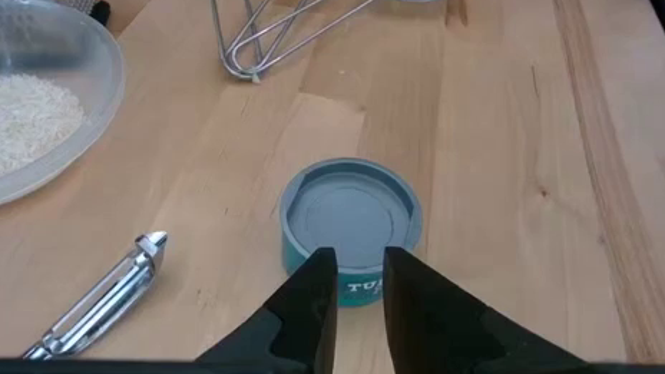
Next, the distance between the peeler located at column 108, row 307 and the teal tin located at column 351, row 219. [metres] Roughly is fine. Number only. 0.11
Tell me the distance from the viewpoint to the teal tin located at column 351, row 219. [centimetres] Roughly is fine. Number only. 22
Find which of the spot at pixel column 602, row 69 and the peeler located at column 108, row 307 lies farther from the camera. spot at pixel column 602, row 69
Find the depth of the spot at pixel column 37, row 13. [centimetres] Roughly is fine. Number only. 27
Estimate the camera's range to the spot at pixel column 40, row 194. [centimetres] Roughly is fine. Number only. 24
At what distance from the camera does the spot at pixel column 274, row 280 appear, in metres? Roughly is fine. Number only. 0.22
